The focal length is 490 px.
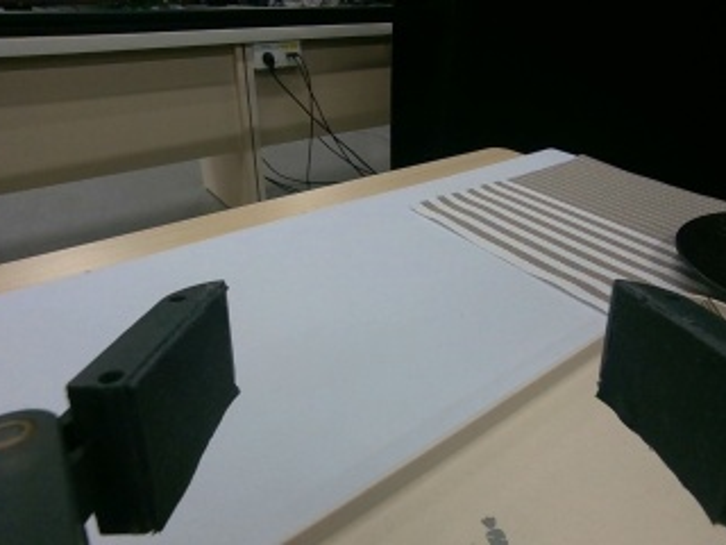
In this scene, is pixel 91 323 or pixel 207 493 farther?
pixel 91 323

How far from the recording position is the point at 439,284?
0.391 m

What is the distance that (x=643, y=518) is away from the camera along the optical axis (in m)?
0.217

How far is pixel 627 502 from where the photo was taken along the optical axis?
0.732ft

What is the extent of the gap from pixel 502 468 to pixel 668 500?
77mm

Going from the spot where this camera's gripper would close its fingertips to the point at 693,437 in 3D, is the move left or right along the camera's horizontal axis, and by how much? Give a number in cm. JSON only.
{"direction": "right", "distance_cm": 3.8}

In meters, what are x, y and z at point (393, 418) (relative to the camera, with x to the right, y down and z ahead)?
(0.017, 0.080, 0.269)

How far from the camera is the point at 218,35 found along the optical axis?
1001 mm

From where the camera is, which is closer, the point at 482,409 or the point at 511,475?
the point at 511,475

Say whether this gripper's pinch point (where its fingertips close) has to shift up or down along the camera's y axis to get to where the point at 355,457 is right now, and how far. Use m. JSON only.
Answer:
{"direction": "down", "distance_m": 0.086}

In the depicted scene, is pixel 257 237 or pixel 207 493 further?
pixel 257 237

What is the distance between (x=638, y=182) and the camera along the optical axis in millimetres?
602

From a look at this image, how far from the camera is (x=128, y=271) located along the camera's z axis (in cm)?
39.7

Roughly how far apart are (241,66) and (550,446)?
3.336 feet

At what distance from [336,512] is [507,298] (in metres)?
0.221

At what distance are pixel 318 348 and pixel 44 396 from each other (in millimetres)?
156

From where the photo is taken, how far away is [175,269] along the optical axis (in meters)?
0.401

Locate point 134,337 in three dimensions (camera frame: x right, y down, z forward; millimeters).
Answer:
(-35, 10, 76)

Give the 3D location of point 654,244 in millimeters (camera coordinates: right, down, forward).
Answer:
(278, -27, 459)

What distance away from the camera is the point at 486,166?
25.38 inches

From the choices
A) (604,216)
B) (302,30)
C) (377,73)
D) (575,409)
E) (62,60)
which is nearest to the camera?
(575,409)

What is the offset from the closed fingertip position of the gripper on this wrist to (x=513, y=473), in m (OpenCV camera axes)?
(0.060, 0.091, 0.124)

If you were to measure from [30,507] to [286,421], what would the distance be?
22.4 cm

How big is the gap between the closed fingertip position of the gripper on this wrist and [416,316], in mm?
242

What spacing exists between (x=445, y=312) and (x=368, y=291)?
0.203ft

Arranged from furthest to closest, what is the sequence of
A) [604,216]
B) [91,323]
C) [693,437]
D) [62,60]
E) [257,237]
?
[62,60] → [604,216] → [257,237] → [91,323] → [693,437]

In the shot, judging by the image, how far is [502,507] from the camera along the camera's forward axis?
0.723 feet
